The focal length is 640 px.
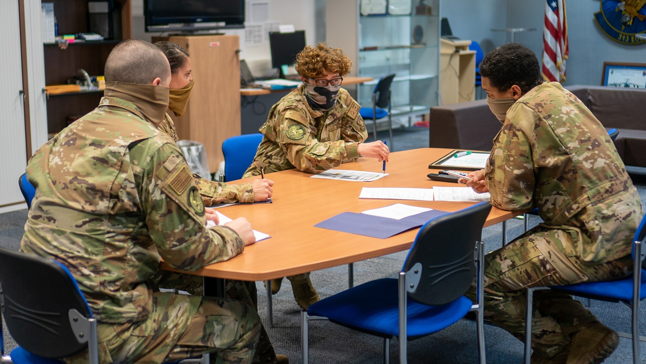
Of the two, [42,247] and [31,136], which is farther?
[31,136]

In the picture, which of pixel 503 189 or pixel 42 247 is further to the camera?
pixel 503 189

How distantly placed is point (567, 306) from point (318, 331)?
3.44 ft

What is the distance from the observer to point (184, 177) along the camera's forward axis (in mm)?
1613

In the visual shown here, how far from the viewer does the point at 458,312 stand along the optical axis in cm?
195

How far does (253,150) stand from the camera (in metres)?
3.18

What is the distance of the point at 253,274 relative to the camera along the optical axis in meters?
1.61

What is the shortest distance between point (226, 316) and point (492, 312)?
1.03 metres

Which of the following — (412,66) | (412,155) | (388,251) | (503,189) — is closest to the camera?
(388,251)

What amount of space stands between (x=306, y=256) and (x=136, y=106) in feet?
2.00

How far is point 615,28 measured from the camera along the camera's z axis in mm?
8734

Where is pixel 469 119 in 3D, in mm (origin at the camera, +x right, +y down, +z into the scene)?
(1152, -494, 5023)

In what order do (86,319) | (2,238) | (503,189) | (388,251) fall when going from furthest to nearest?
(2,238), (503,189), (388,251), (86,319)

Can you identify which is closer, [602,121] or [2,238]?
[2,238]

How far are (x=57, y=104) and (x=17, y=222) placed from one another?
1109 mm

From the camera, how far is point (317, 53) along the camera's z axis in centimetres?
276

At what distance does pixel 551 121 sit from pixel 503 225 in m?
1.08

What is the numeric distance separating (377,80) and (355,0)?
108 centimetres

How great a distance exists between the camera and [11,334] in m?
1.67

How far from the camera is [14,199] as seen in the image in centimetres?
468

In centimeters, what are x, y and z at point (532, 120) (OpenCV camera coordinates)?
(69, -20, 211)

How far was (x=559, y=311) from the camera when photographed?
2385 mm

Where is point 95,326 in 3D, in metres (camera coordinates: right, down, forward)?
(-0.54, 0.34, 1.51)
